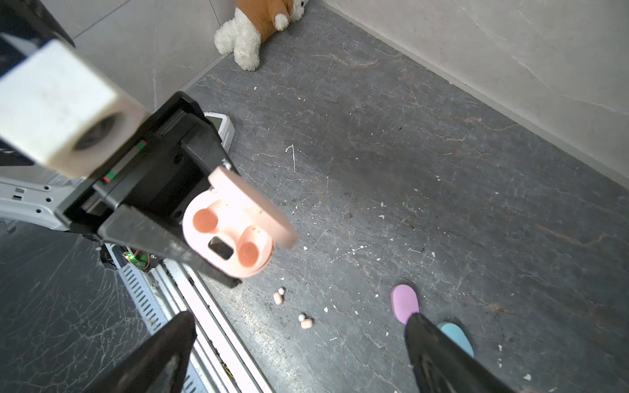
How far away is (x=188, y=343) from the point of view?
0.09 metres

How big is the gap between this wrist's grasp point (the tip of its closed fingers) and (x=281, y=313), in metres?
0.36

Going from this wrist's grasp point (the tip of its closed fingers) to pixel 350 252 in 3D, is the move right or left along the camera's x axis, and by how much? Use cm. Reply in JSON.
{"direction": "right", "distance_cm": 9.8}

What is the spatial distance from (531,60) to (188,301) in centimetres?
80.4

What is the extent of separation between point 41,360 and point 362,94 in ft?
2.86

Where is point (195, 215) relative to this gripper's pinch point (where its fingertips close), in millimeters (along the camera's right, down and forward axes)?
(-62, -40, 39)

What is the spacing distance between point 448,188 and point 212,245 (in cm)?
48.1

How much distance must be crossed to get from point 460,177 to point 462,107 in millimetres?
169

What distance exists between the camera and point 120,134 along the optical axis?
92mm

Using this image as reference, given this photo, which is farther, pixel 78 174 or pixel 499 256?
pixel 499 256

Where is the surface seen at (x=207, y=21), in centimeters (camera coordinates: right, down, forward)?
(-26.7, -47.2, 63.1)

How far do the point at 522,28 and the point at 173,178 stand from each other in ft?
2.04

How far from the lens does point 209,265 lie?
13.5 centimetres

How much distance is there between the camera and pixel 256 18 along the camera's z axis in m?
0.58

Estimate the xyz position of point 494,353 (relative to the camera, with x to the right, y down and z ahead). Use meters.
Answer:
(0.320, 0.240, 0.362)

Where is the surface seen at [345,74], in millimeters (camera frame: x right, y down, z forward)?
(117, -301, 576)

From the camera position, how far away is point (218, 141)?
0.14m

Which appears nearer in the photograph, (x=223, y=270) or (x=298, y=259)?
(x=223, y=270)

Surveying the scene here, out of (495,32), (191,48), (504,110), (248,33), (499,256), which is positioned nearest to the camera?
(499,256)

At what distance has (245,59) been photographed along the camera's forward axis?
0.58 metres

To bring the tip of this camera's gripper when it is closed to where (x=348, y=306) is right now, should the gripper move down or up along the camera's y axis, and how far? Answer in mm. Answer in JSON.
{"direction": "down", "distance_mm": 139}

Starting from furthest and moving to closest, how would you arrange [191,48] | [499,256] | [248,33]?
[191,48], [248,33], [499,256]

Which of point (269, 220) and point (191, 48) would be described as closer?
point (269, 220)

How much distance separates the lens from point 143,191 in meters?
0.14

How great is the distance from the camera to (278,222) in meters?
0.11

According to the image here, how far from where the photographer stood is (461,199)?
0.44 meters

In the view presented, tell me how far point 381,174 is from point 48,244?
789 millimetres
